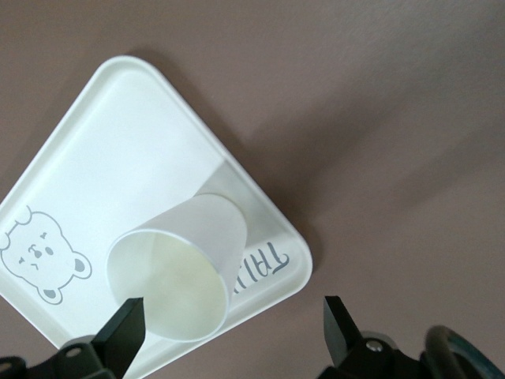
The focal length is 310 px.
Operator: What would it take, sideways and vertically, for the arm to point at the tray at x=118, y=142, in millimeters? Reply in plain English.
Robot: In the wrist camera view, aligning the jaws with the tray at x=118, y=142 takes a move of 95 mm left and 88 mm up.
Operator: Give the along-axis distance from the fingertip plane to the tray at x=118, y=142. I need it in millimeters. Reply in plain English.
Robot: In the gripper's forward direction, the gap from the tips to the tray at x=118, y=142 measures 88 mm.
